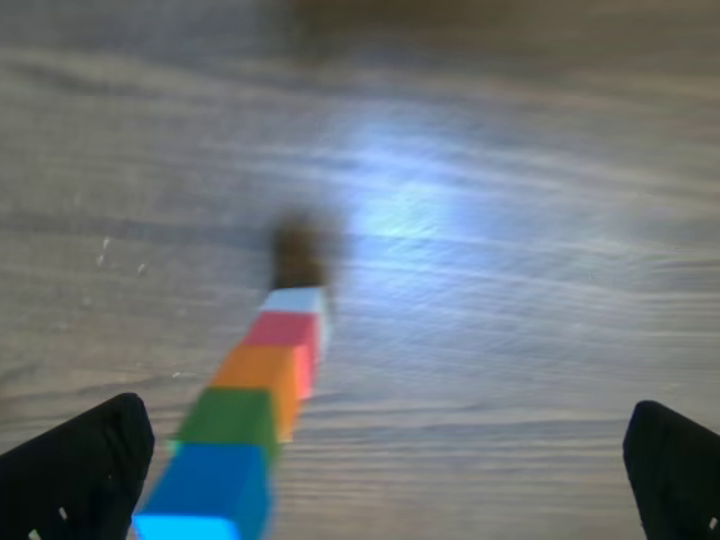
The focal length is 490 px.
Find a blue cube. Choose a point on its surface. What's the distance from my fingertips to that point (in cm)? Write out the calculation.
Where the fingertips would meet: pixel (387, 425), depth ~ 9.9 cm
Blue cube: pixel (210, 503), depth ~ 12.7 cm
Ahead = object depth - fingertip depth = 12.7 - 9.9 = 2.8 cm
Right of the fingertips ~ -4.6 cm
Down from the fingertips ~ 2.9 cm
Straight-line distance = sqrt(ahead**2 + right**2 + down**2) = sqrt(2.8**2 + (-4.6)**2 + 2.9**2) = 6.1 cm
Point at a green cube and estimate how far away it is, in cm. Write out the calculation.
Position in the image: (230, 419)
Edges: (186, 417), (275, 427)
Apparent size = sqrt((275 - 186)**2 + (427 - 417)**2) = 90 px
Physical size ~ 2.9 cm
Distance = focal length * physical size / apparent size = 490 * 2.9 / 90 = 15.8 cm
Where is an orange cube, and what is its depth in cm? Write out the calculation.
Position in the image: (257, 368)
Edges: (233, 352), (299, 403)
Apparent size = sqrt((299 - 233)**2 + (403 - 352)**2) = 83 px
Physical size ~ 3.2 cm
Distance = focal length * physical size / apparent size = 490 * 3.2 / 83 = 18.9 cm
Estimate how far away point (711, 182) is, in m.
0.204
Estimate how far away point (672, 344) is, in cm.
23.7
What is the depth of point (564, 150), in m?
0.204
